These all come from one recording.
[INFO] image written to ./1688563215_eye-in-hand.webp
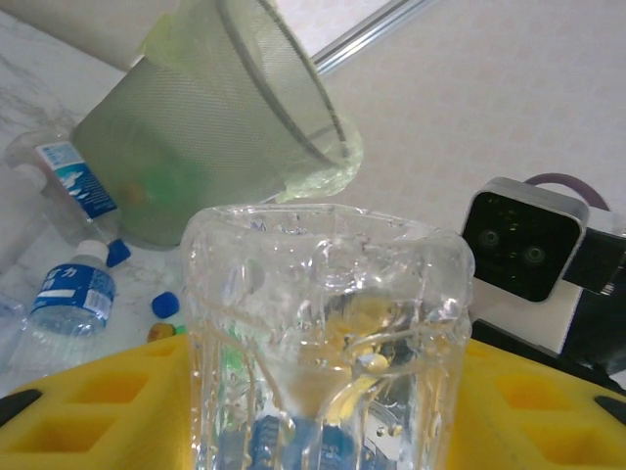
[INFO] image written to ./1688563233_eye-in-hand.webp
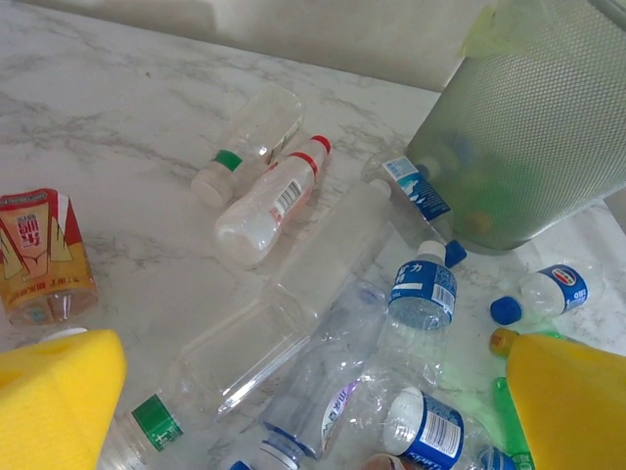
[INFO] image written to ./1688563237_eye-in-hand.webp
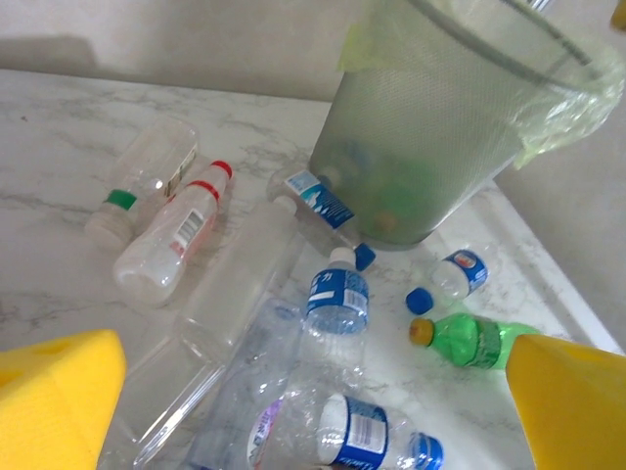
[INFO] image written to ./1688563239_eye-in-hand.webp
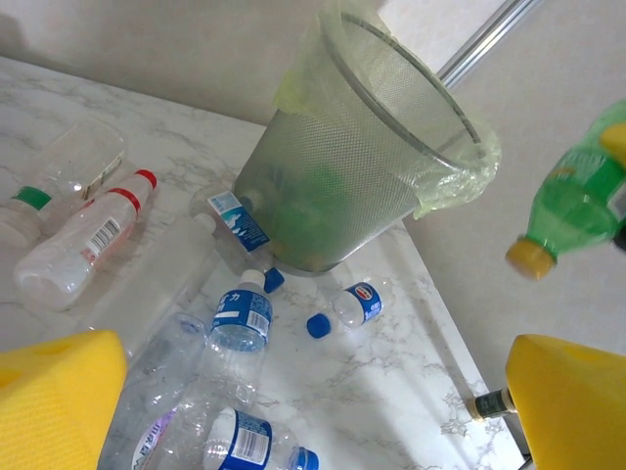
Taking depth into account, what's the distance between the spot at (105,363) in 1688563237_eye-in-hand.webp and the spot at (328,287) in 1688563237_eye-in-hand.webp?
12.4 inches
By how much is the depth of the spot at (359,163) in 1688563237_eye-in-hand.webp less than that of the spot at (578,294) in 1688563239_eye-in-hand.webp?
8.3 inches
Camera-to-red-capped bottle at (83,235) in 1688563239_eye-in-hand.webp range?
14.3 inches
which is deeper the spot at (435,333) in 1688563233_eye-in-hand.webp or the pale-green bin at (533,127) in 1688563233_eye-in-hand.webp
the spot at (435,333) in 1688563233_eye-in-hand.webp
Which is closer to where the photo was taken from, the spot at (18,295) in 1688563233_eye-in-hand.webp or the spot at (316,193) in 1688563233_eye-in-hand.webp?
the spot at (18,295) in 1688563233_eye-in-hand.webp
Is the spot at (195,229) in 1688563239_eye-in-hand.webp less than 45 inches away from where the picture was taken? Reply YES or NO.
YES
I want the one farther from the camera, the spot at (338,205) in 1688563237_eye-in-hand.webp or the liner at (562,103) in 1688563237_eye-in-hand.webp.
the spot at (338,205) in 1688563237_eye-in-hand.webp
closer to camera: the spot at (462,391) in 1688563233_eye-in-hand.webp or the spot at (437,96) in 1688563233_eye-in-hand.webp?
the spot at (462,391) in 1688563233_eye-in-hand.webp
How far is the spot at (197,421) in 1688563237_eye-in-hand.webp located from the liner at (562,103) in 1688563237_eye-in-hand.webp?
16.5 inches
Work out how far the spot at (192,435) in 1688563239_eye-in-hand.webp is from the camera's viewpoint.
14.2 inches
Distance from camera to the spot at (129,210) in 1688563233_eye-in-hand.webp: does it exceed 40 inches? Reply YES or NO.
NO
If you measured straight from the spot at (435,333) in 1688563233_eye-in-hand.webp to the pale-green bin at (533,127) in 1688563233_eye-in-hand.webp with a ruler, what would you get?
8.9 inches
